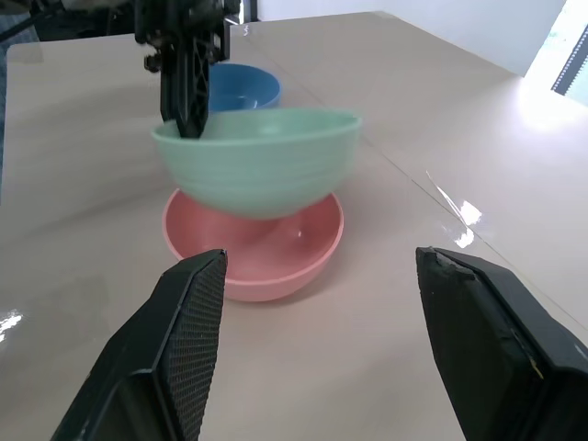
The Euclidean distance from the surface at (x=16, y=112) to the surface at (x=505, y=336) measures 22.5 inches.
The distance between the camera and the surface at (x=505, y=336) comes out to 2.4 inches.
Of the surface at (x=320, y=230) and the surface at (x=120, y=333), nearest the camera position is the surface at (x=120, y=333).
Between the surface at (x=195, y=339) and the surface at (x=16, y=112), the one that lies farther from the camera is the surface at (x=16, y=112).
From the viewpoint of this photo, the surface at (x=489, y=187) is 16.3 inches away.
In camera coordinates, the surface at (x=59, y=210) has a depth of 13.2 inches.
